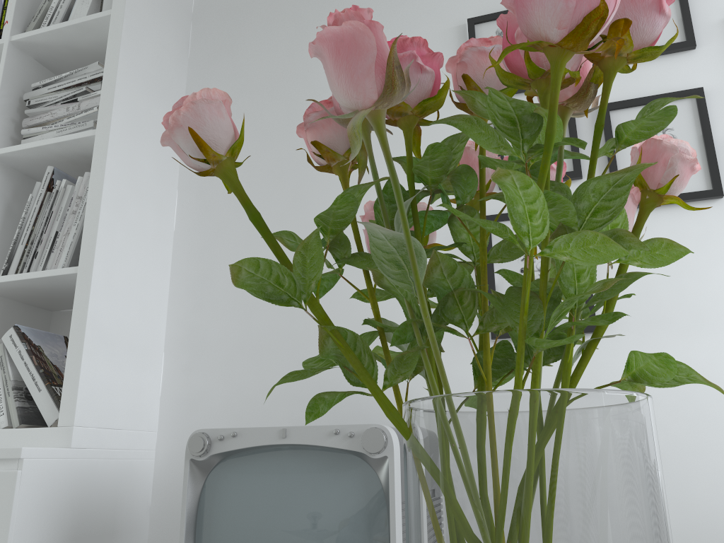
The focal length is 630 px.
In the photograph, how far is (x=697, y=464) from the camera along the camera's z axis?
49.9 inches

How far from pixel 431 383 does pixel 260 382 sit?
126cm

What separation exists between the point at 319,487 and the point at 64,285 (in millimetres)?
938

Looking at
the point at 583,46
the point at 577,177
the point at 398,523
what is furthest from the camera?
the point at 577,177

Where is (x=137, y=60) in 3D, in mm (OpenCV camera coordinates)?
(-630, -592, 1760)

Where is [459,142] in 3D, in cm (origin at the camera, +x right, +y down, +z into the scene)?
(7, -10, 47)

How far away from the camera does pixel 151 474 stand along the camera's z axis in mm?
1639

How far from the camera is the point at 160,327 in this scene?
1.74 metres

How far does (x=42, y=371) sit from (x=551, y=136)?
1.47 metres

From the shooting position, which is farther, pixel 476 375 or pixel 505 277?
pixel 476 375

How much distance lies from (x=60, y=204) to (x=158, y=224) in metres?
0.25

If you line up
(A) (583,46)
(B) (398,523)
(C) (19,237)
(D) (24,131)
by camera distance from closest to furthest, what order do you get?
(A) (583,46), (B) (398,523), (C) (19,237), (D) (24,131)

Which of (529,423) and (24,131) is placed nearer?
(529,423)

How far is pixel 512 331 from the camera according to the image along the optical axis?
1.63 feet

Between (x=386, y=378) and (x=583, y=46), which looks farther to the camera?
(x=386, y=378)

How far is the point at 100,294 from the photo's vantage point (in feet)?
4.99

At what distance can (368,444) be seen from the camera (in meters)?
1.08

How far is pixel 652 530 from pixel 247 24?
1.95 meters

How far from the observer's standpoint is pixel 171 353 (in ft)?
5.68

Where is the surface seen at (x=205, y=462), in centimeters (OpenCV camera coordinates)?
(-30, 36, 119)

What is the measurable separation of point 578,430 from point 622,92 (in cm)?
140

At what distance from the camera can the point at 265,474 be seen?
1155mm

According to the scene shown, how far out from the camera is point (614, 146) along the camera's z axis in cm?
43
